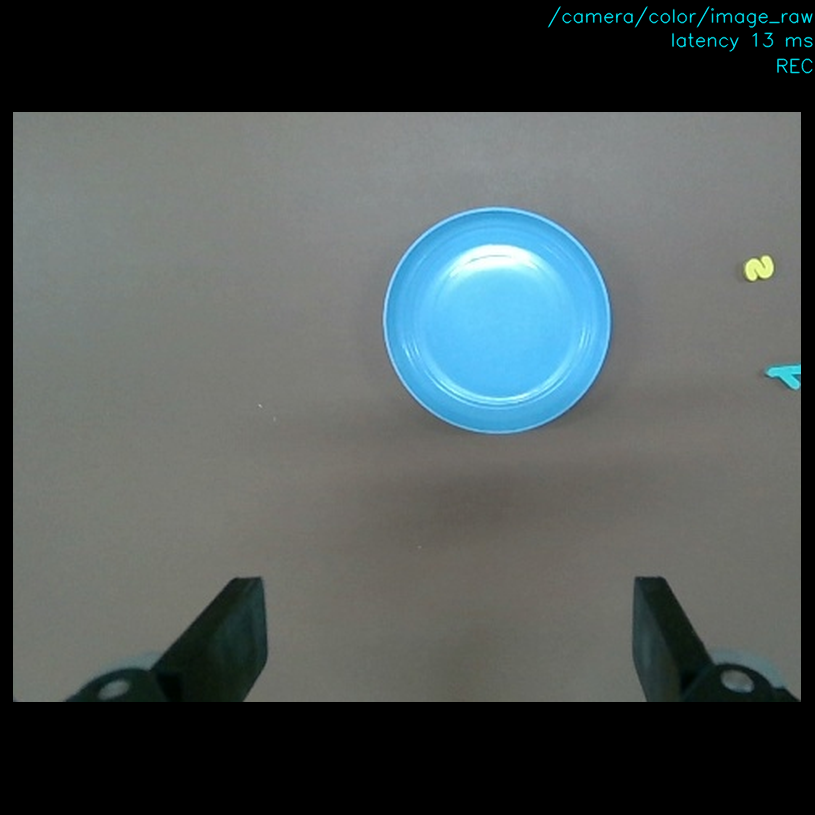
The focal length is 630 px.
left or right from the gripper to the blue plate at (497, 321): Right
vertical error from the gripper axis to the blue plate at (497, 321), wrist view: 0.057 m up
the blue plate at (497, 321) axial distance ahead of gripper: 0.403 m
